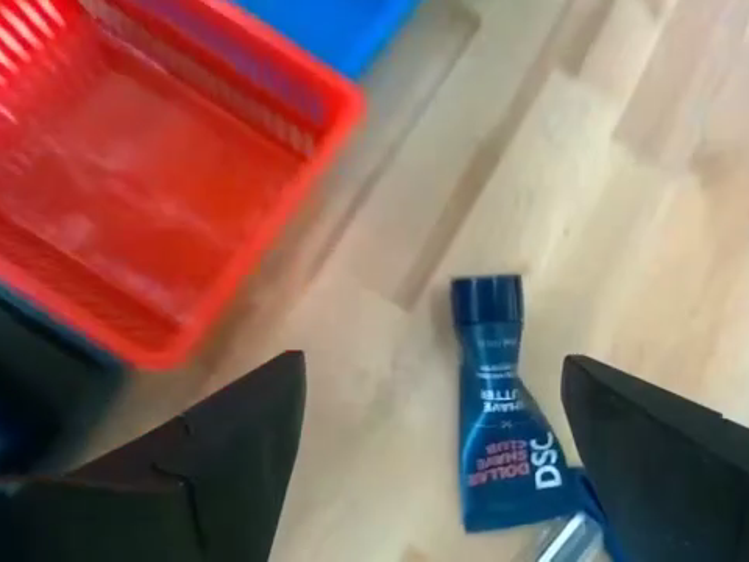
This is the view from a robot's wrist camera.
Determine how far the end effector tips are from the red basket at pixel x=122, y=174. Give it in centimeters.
about 19.2 cm

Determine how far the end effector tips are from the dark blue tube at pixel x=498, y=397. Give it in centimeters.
about 11.3 cm

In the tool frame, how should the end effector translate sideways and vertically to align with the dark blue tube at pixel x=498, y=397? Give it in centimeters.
3.5 cm to the right / 6.1 cm down

